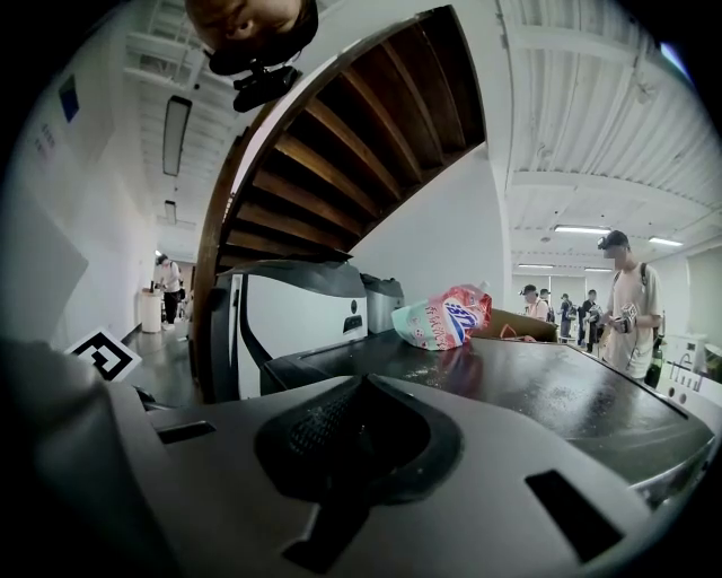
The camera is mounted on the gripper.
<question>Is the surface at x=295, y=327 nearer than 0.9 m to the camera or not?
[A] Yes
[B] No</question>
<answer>A</answer>
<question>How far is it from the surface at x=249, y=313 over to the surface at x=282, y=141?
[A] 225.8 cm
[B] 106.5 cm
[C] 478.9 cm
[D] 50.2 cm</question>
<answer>B</answer>
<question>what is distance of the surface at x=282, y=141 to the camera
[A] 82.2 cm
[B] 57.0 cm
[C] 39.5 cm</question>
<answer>A</answer>
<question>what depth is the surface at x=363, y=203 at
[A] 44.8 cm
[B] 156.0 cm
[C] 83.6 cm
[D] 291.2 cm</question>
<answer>B</answer>
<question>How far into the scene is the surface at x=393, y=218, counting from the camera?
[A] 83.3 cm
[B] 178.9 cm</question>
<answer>B</answer>
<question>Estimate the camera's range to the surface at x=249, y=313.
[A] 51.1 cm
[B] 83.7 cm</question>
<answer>A</answer>
